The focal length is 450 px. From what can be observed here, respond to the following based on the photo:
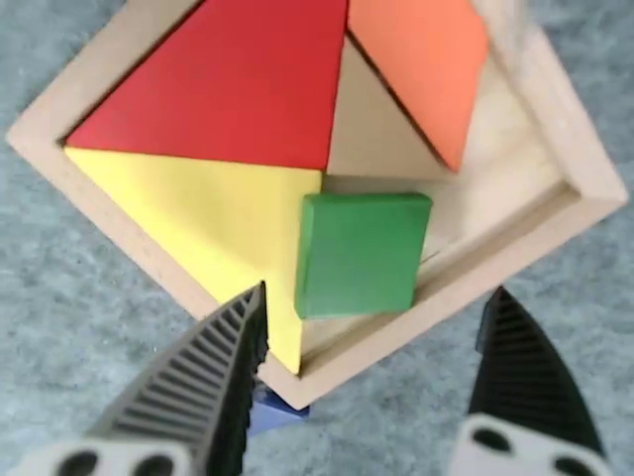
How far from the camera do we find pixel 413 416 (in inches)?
6.64

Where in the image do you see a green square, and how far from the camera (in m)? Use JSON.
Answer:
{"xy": [362, 253], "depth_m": 0.128}

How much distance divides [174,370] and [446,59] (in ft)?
0.32

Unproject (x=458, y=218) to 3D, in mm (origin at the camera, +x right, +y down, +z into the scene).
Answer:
(43, -6, 136)

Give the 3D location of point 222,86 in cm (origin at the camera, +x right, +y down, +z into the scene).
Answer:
(-2.4, -3.9, 11.5)

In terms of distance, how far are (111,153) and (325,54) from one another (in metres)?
0.06

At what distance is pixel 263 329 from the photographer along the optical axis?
4.58 inches

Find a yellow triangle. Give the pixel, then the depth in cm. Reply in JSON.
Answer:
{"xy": [199, 213], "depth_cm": 12.8}

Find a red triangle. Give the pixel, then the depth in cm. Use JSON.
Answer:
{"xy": [239, 80], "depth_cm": 11.4}

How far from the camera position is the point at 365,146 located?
4.80 inches

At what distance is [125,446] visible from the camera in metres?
0.07

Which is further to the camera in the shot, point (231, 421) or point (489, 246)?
point (489, 246)

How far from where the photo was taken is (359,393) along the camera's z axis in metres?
0.16

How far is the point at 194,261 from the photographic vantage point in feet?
0.44

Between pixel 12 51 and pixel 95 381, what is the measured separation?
108mm

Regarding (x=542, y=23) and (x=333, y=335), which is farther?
(x=333, y=335)

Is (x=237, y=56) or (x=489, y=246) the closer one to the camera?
(x=237, y=56)

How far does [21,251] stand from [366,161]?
110mm

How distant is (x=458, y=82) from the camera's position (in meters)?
0.12

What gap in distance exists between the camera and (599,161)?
0.404 feet
